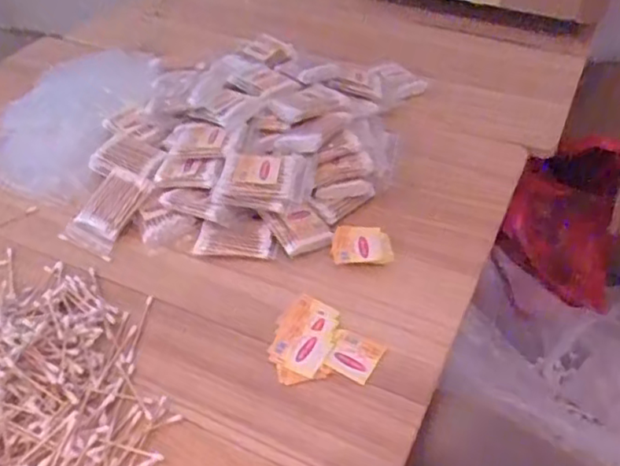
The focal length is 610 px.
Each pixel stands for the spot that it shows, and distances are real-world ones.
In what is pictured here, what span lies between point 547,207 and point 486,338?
17.40 inches

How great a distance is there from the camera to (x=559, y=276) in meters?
1.179

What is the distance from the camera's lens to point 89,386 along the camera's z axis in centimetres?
49.2

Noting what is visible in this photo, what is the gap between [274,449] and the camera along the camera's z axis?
459 millimetres

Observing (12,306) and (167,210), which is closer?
(12,306)

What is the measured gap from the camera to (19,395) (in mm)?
475

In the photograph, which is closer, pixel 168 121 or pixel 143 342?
pixel 143 342

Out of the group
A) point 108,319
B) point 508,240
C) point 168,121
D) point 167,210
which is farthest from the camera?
point 508,240

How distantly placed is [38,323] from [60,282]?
0.066 m

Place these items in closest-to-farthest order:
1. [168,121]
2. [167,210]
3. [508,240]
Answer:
[167,210]
[168,121]
[508,240]

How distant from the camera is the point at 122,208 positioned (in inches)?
25.00

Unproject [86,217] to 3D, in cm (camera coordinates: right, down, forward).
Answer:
(-23.3, -1.6, 63.6)

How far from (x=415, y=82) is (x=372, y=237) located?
0.302 m

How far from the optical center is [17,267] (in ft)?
2.001

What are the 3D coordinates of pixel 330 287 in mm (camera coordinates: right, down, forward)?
(19, 51, 574)

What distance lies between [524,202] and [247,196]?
665mm

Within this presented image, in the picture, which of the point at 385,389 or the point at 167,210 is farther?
the point at 167,210

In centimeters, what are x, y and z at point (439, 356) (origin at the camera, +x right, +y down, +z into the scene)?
(11.0, 10.4, 51.9)

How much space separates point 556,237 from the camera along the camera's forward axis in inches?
44.54

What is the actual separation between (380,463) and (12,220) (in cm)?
46.5

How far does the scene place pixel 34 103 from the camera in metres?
0.794

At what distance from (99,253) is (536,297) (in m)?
0.796

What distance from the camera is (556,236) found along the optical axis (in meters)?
1.130
